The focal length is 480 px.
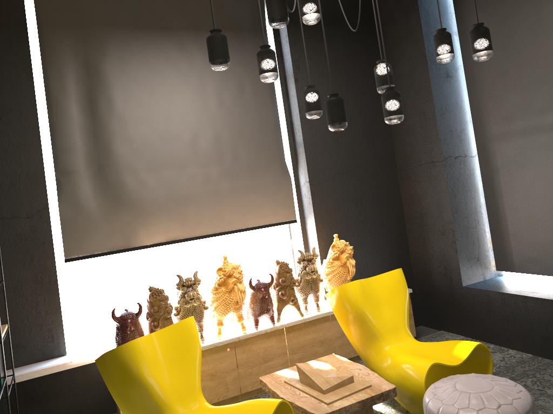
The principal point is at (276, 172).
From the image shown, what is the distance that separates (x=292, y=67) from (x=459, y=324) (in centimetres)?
300

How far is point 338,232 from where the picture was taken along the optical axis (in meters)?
4.81

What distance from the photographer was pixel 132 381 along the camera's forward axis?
107 inches

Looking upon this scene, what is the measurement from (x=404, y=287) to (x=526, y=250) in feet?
4.70

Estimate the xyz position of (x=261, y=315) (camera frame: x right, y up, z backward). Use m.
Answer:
(-0.12, -1.18, -3.92)

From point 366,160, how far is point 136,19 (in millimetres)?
2664

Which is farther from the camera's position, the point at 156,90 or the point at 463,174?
the point at 463,174

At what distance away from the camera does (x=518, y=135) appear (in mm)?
4312

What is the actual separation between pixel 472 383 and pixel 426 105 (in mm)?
2742

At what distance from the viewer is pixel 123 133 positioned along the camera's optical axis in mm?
4215

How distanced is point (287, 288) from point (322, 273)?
44 centimetres

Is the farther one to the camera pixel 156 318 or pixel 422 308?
pixel 422 308

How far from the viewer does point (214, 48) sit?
2.75 m

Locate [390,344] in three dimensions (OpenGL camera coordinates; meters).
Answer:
(0.83, -1.26, -3.49)

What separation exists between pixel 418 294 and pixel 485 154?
1629mm

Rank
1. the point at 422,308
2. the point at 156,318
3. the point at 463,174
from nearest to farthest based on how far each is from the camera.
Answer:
the point at 156,318, the point at 463,174, the point at 422,308

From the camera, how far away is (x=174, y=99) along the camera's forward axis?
4.46 meters

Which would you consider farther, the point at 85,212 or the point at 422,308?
the point at 422,308

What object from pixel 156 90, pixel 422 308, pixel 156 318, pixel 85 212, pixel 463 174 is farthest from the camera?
pixel 422 308

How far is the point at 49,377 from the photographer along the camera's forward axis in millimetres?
3803

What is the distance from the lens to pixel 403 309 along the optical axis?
3683 millimetres

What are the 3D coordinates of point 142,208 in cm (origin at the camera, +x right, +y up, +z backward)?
(-118, -32, -421)

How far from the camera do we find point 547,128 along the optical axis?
4.06 metres
